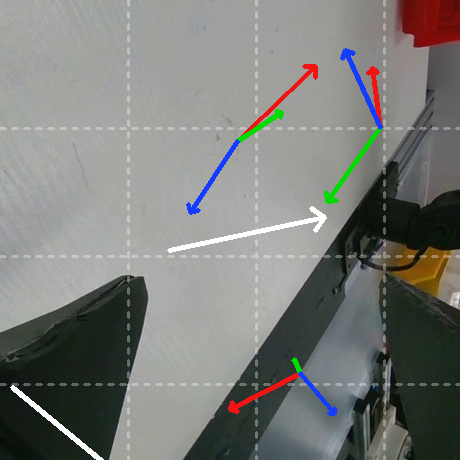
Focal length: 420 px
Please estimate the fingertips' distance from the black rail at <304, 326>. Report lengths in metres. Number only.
0.385
